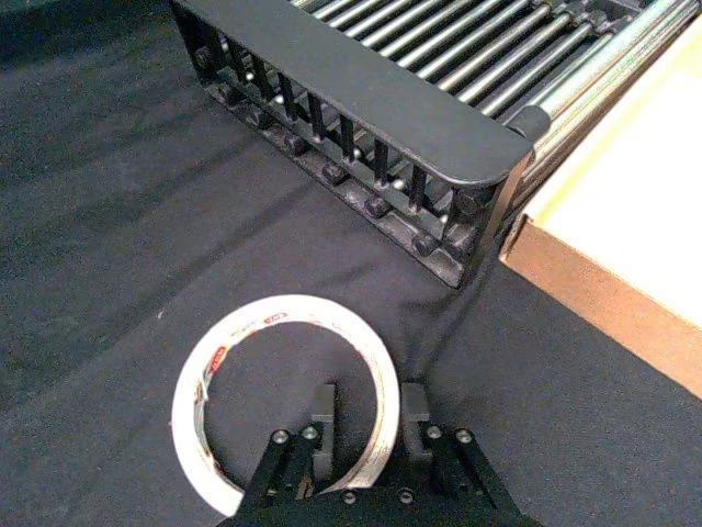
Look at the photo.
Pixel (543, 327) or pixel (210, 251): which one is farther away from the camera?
pixel (210, 251)

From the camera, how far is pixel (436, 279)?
0.212 m

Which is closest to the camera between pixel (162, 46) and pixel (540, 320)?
pixel (540, 320)

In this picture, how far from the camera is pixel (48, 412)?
0.189 m

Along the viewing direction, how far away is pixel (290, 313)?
0.201 m

